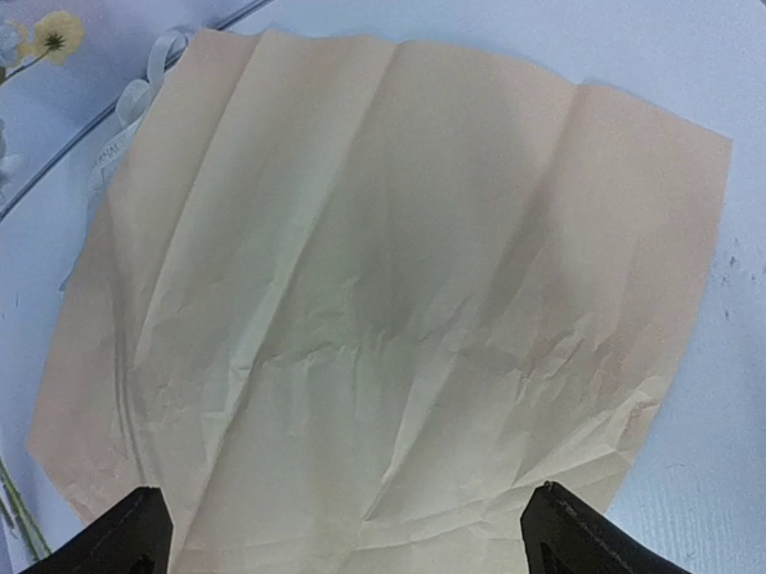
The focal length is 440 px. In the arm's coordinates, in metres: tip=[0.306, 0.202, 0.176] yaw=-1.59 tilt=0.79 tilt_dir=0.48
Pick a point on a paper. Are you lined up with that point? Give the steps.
Paper: at (388, 282)
Where the gripper would land if lowered straight down: (480, 432)
Error right in the image ≈ -0.058 m
Error up in the image ≈ 0.099 m
Image right, in the arm's axes = (cos(yaw), sin(yaw)) = (cos(-1.59), sin(-1.59)) = (-0.019, -1.000)
Image up, in the arm's axes = (-sin(yaw), cos(yaw)) = (1.000, -0.019)
Move = error right × image right + error up × image up = -0.058 × (-0.019, -1.000) + 0.099 × (1.000, -0.019) = (0.100, 0.056) m
Target = tip + move = (0.306, 0.202) + (0.100, 0.056) = (0.406, 0.258) m
Length of the move = √(0.100² + 0.056²) = 0.115 m
Lined up (within 0.02 m)? 0.115 ≥ 0.02, so no
